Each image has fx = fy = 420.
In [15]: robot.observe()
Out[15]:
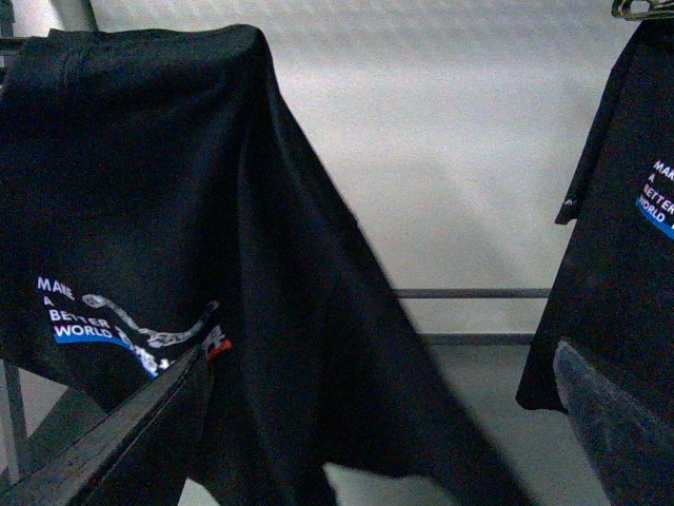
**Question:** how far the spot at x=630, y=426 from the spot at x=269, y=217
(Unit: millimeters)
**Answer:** Roughly 169 millimetres.

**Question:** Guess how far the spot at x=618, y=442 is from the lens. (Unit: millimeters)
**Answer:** Roughly 79 millimetres.

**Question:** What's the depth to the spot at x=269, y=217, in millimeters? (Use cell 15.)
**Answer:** Roughly 211 millimetres.

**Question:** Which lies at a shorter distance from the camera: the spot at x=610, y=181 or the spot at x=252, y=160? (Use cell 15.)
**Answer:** The spot at x=252, y=160.

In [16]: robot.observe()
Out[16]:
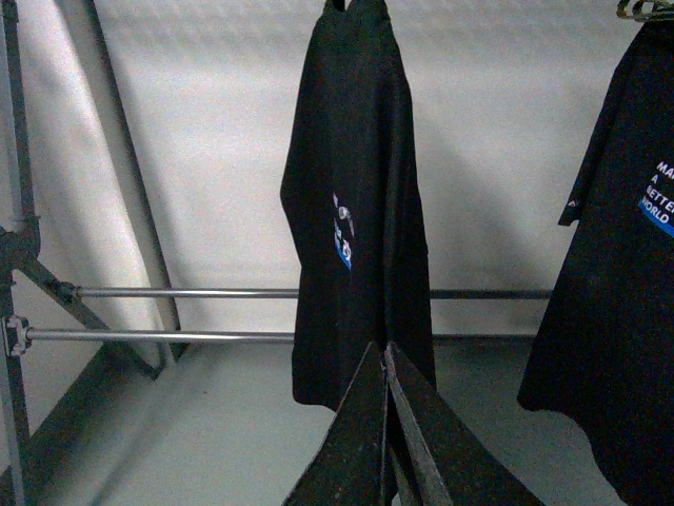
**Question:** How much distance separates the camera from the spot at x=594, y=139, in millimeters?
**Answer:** Roughly 650 millimetres.

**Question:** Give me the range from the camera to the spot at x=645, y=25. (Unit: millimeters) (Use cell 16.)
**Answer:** Roughly 555 millimetres.

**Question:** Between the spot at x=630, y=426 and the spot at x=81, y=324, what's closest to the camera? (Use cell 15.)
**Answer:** The spot at x=630, y=426.

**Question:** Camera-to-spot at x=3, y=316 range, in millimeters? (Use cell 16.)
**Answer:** Roughly 1087 millimetres.

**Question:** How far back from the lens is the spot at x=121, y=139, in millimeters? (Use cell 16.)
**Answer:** Roughly 1216 millimetres.

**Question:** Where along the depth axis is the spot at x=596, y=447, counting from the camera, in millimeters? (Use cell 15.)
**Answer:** Roughly 84 millimetres.

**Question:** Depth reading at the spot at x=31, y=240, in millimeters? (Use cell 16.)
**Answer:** Roughly 1149 millimetres.

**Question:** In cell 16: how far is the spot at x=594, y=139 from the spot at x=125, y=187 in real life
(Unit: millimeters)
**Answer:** Roughly 1193 millimetres.

